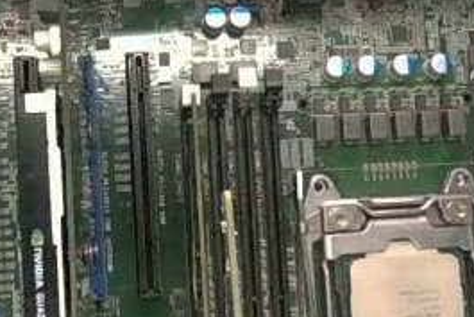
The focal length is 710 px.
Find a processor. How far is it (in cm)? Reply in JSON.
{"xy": [405, 312], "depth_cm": 26.5}
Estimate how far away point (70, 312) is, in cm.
19.4
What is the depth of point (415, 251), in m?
0.27
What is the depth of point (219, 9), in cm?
26.8
